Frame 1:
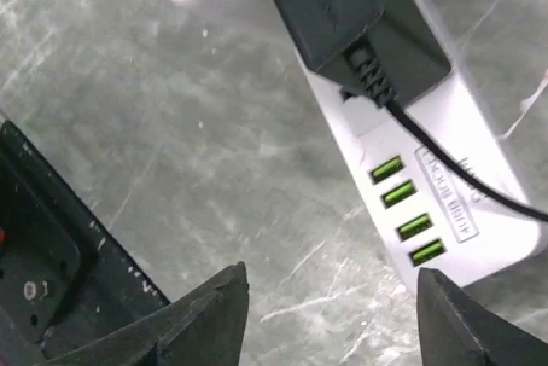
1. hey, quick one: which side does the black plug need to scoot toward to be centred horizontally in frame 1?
left
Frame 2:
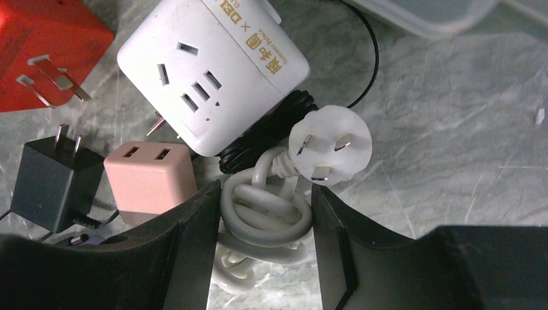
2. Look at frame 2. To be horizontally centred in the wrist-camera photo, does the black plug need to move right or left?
right
